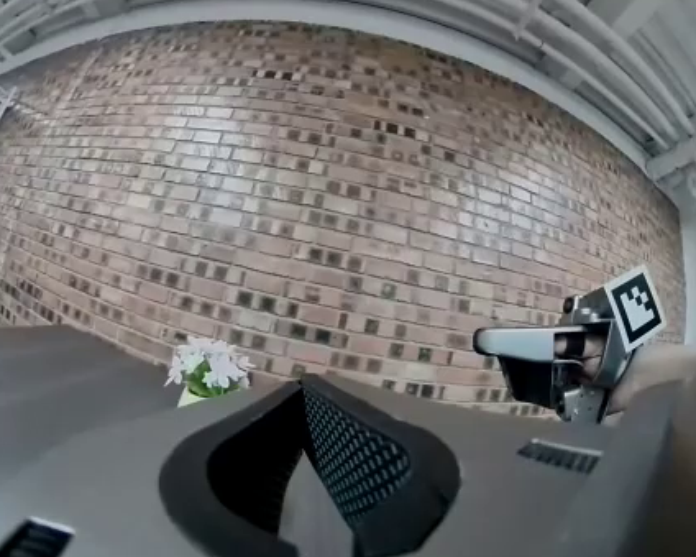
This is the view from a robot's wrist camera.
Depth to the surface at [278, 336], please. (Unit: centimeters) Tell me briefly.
About 74.1 cm.
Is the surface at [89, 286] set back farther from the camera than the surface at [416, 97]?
nope
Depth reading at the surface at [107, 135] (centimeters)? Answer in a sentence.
It's roughly 65.9 cm from the lens.
